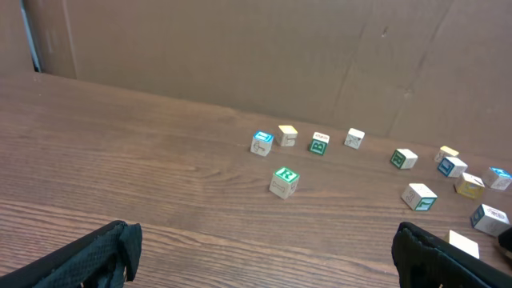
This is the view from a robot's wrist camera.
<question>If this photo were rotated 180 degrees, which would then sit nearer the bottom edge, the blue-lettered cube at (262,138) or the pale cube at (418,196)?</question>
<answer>the blue-lettered cube</answer>
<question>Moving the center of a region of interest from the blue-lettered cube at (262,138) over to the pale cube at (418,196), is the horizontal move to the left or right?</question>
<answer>right</answer>
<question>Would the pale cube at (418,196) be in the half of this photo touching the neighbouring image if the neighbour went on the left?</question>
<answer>no</answer>
